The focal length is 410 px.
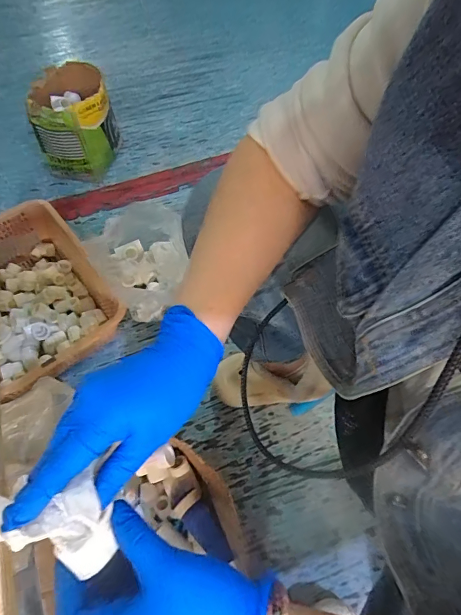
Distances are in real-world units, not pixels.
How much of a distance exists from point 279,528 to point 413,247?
24.59 inches

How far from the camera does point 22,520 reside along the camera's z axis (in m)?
0.236

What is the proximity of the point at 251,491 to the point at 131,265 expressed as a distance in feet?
1.698

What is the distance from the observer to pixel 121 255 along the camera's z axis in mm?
943

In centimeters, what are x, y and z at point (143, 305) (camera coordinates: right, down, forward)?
(-17.4, -0.6, 80.3)

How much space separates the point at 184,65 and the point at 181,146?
55.6 cm

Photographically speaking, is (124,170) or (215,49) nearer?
(124,170)

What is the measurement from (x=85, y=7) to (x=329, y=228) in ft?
7.551

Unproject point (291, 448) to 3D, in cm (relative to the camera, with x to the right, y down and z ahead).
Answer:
(11.0, 25.4, 78.0)

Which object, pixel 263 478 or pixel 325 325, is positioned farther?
pixel 263 478

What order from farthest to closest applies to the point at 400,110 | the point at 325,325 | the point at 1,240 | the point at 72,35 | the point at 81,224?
the point at 72,35 → the point at 81,224 → the point at 1,240 → the point at 325,325 → the point at 400,110

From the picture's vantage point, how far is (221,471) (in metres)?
0.756

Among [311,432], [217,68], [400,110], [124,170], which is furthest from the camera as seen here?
[217,68]

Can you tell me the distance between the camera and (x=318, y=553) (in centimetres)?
69.8

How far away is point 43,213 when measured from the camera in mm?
981

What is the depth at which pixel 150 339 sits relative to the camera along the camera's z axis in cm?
89.5

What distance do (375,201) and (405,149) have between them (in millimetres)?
33

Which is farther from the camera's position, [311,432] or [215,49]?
[215,49]

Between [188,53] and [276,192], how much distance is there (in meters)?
1.643

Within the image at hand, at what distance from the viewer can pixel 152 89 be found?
1.446 meters

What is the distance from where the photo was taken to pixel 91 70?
1.125m

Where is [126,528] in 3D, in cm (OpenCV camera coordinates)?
(-6.6, 13.8, 26.6)

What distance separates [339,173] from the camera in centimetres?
30.6
